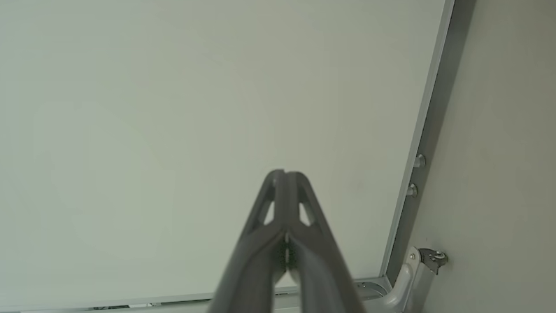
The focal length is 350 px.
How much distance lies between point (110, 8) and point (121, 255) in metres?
0.601

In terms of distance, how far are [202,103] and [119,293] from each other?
24.32 inches

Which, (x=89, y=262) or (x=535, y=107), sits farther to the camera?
(x=89, y=262)

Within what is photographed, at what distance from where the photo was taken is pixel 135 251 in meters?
0.880

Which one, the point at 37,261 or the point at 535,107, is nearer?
the point at 535,107

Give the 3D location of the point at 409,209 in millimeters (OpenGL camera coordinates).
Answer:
(380, -152, -999)

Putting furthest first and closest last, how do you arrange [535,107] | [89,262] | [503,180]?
[89,262] → [503,180] → [535,107]

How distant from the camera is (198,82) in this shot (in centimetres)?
68.2

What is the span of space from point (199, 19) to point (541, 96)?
0.596 m

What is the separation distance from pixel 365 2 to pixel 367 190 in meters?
0.441

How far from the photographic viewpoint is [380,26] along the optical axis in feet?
2.190

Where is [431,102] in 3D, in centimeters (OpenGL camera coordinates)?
(38.6, 13.5, -86.3)

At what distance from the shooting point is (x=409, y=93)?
0.746 m

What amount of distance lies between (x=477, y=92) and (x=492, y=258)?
0.333 metres

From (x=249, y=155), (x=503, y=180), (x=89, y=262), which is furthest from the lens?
(x=89, y=262)

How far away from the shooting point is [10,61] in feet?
2.017

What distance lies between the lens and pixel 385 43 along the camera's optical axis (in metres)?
0.685

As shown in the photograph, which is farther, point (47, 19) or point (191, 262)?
point (191, 262)

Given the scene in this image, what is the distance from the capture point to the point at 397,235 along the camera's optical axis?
1.056 metres

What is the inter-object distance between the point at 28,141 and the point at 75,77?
7.38 inches

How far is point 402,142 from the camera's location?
0.807 m

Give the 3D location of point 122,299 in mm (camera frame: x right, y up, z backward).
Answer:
(-440, -403, -963)

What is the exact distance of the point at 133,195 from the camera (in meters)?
0.791
